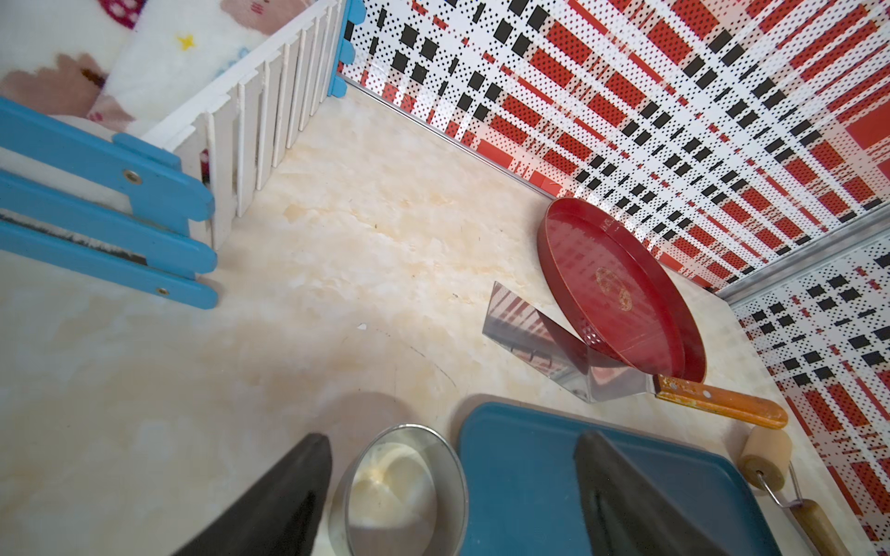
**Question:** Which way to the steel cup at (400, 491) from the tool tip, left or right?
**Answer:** left

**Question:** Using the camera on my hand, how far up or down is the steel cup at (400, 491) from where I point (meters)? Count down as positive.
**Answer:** 0.108

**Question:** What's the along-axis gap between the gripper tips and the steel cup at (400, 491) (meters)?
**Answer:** 0.051

